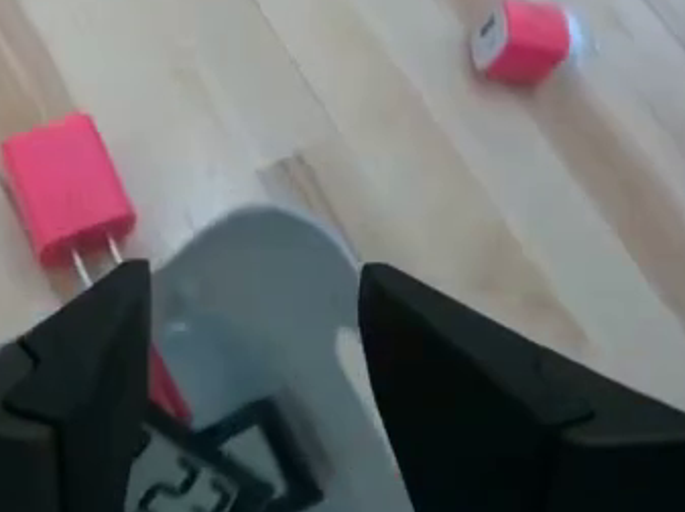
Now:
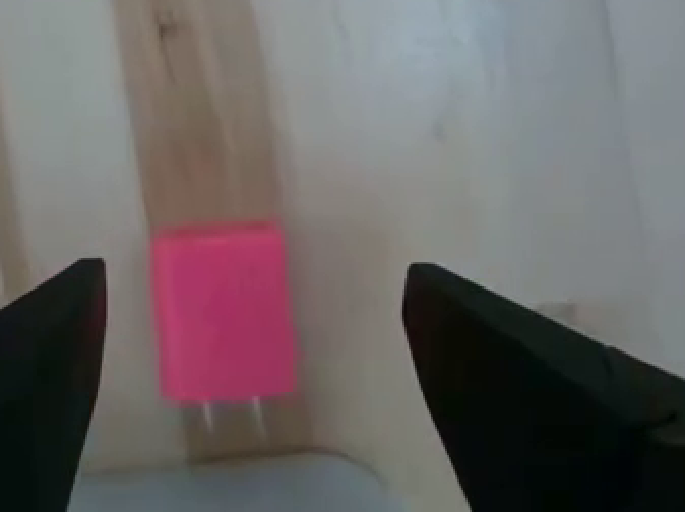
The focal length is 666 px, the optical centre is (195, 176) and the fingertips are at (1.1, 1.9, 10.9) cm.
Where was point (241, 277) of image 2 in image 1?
[73, 147]
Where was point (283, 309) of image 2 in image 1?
[108, 163]
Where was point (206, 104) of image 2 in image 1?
[18, 88]
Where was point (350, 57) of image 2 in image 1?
[108, 45]
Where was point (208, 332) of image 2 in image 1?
[60, 187]
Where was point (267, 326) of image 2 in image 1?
[100, 174]
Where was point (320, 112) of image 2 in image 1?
[98, 79]
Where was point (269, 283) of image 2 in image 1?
[94, 151]
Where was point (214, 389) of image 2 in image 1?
[75, 225]
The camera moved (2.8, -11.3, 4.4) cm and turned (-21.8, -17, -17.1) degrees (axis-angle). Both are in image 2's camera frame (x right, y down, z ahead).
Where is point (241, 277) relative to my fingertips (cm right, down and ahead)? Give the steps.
In image 1: (73, 147)
Lens distortion: small
Without the rotation = (73, 147) rotated by (21.8, 17, 17.1) degrees = (326, -130)
Disparity in y = -130 - 277 = -407 px
Pixels from centre = -130 - 176 = -306 px
Depth = (focal length × move down - pixels from centre × move ahead) / disparity = (666 × (-11.3) - (-306) × 4.4) / (-407) = (-7525.8 - (-1346.4)) / (-407) = -6179.4 / (-407) = 15.2 cm
Right of the camera = (x - centre x) × depth / focal length = (241 - 195) × 15.2 / 666 = 1.0 cm
Down from the camera = (y - centre y) × depth / focal length = (277 - 176) × 15.2 / 666 = 2.3 cm
From the fingertips = (right, down, depth) - fingertips = (1.0, 2.3, 15.2) - (1.1, 1.9, 10.9) = (-0.1, 0.4, 4.3) cm
Is that point where the fingertips would close? no
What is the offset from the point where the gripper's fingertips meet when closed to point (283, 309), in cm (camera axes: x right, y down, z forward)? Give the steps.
In image 1: (108, 163)
Lens distortion: small
Without the rotation = (108, 163) rotated by (21.8, 17, 17.1) degrees = (357, -102)
Disparity in y = -102 - 309 = -411 px
Pixels from centre = -102 - 176 = -278 px
Depth = (focal length × move down - pixels from centre × move ahead) / disparity = (666 × (-11.3) - (-278) × 4.4) / (-411) = (-7525.8 - (-1223.2)) / (-411) = -6302.6 / (-411) = 15.3 cm
Right of the camera = (x - centre x) × depth / focal length = (283 - 195) × 15.3 / 666 = 2.0 cm
Down from the camera = (y - centre y) × depth / focal length = (309 - 176) × 15.3 / 666 = 3.1 cm
From the fingertips = (right, down, depth) - fingertips = (2.0, 3.1, 15.3) - (1.1, 1.9, 10.9) = (0.9, 1.2, 4.4) cm
Is that point where the fingertips would close? no
